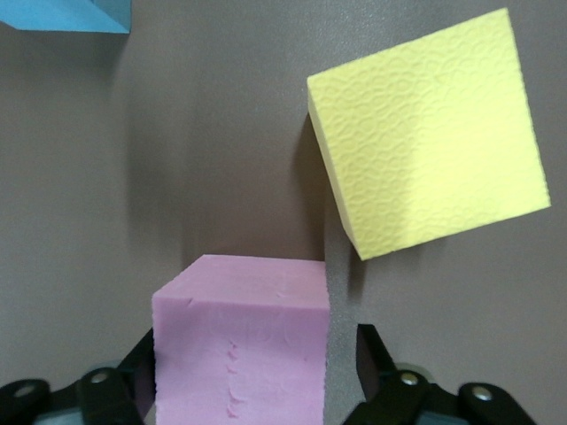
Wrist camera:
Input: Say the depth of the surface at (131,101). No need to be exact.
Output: 171mm
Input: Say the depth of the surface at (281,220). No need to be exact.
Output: 174mm
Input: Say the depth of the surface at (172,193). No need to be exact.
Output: 176mm
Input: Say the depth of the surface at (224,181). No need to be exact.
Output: 173mm
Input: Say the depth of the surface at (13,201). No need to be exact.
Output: 183mm
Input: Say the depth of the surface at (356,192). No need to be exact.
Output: 108mm
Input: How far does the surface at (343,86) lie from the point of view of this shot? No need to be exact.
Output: 104mm
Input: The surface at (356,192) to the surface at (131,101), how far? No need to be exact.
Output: 128mm
